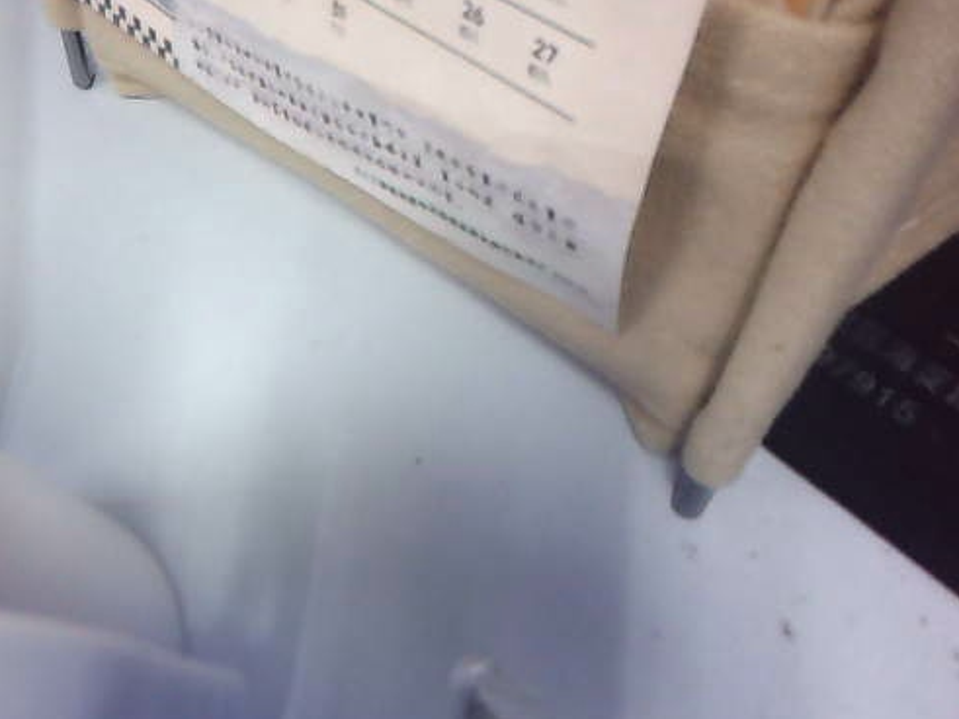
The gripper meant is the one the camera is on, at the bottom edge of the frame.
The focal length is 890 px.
Q: sideways and vertical correction to aim the gripper at the calendar at (469, 51) (centimeters)? No need to be exact.
A: 2 centimeters to the right and 5 centimeters up
Q: Along the gripper's pointing direction, how far is the fingertip plane from the calendar at (469, 51) (centimeters)? No need to be exact.
A: Roughly 7 centimeters
